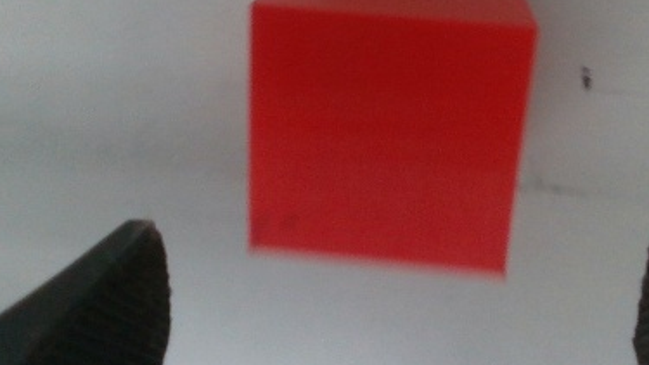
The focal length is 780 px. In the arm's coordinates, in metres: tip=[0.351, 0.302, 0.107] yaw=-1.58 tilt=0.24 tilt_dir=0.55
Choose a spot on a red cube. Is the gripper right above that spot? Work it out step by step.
Red cube: at (388, 121)
Where the gripper would land: (407, 236)
Gap right in the picture ~ -0.003 m
Gap up in the picture ~ 0.021 m
Picture right, in the arm's axes = (cos(yaw), sin(yaw)) = (cos(-1.58), sin(-1.58)) = (-0.009, -1.000)
Picture up, in the arm's axes = (-sin(yaw), cos(yaw)) = (1.000, -0.009)
Move = gap right * picture right + gap up * picture up = -0.003 * (-0.009, -1.000) + 0.021 * (1.000, -0.009) = (0.021, 0.003) m
New position = tip + move = (0.351, 0.302) + (0.021, 0.003) = (0.372, 0.305) m
Distance to move = sqrt(0.021**2 + 0.003**2) = 0.021 m
Lined up (within 0.02 m)? 0.021 >= 0.02, so no
